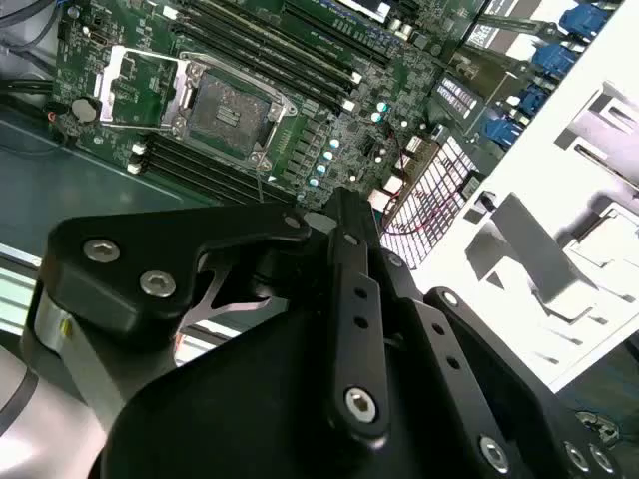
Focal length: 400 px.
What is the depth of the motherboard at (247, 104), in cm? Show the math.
Physical size ≈ 31.6 cm
Edge pixels: (55, 104), (425, 104)
Size in pixels = 425 − 55 = 370 px
Depth = focal length × physical size / size in pixels = 400 × 31.6 / 370 = 34.2 cm
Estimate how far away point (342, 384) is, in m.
0.064
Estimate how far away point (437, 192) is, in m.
0.280
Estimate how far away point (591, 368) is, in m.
1.680
